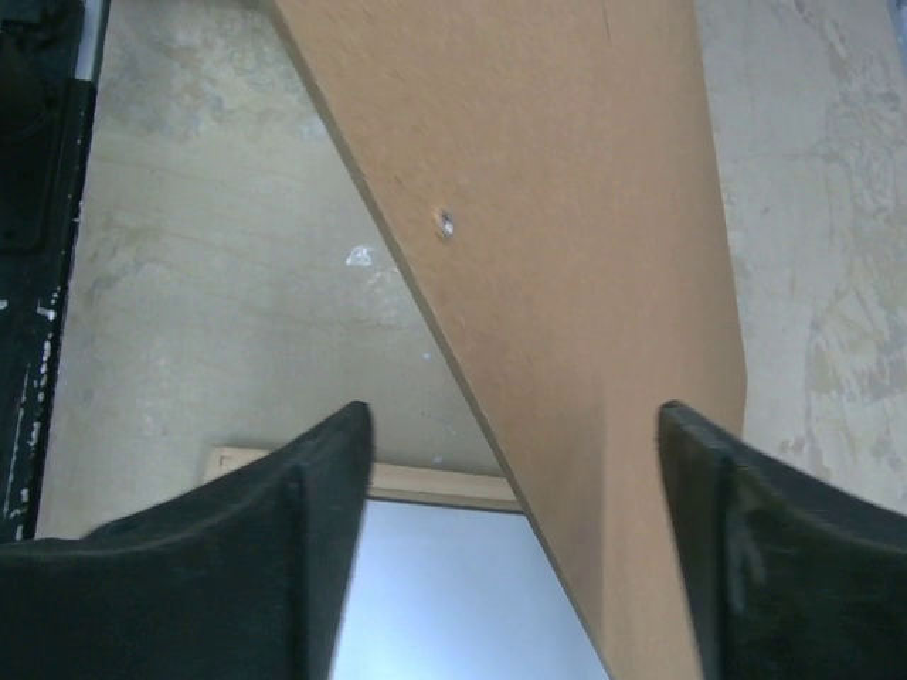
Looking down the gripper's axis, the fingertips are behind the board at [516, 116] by 3.8 cm.
